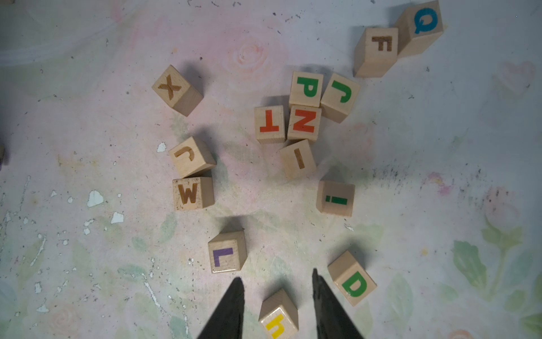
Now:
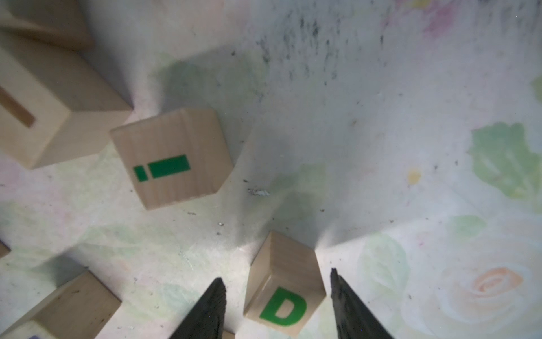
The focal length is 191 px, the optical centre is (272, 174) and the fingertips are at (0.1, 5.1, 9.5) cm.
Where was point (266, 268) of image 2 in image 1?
[352, 261]
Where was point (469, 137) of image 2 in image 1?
[452, 243]
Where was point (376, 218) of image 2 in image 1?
[401, 266]
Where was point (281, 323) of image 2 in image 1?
[350, 293]
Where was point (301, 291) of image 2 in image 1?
[366, 278]
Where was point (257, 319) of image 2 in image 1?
[340, 285]
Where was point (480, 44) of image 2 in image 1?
[460, 205]
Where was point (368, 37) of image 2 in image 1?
[415, 185]
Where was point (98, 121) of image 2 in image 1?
[311, 172]
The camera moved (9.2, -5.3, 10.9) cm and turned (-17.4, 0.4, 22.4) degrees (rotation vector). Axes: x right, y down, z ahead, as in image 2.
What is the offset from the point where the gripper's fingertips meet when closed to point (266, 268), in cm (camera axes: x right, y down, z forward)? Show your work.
Match in image 1: (352, 261)
Lens distortion: small
Without the rotation = (352, 261) rotated by (17.4, -0.4, -22.4) degrees = (360, 166)
Disparity in y = 166 - 268 = -102 px
Pixels from centre = 166 - 174 = -8 px
Depth = (focal length × move down - pixels from centre × move ahead) / disparity = (191 × (-5.3) - (-8) × 10.9) / (-102) = (-1012.3 - (-87.2)) / (-102) = -925.1 / (-102) = 9.1 cm
Right of the camera ≈ -0.3 cm
Down from the camera ≈ 4.2 cm
From the fingertips = (right, down, depth) - fingertips = (-0.3, 4.2, 9.1) - (0.1, 5.1, 9.5) = (-0.4, -0.9, -0.4) cm
Between the fingers? maybe
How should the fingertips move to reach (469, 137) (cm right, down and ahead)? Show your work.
Match in image 1: (452, 243)
Lens distortion: small, but non-square pixels can throw off triangulation
Estimated depth ≈ 9.4 cm
Right of the camera = (x - centre x) × depth / focal length = (469 - 272) × 9.4 / 191 = 9.7 cm
Down from the camera = (y - centre y) × depth / focal length = (137 - 174) × 9.4 / 191 = -1.8 cm
From the fingertips = (right, down, depth) - fingertips = (9.7, -1.8, 9.4) - (0.1, 5.1, 9.5) = (9.6, -6.9, -0.1) cm
Between the fingers? no
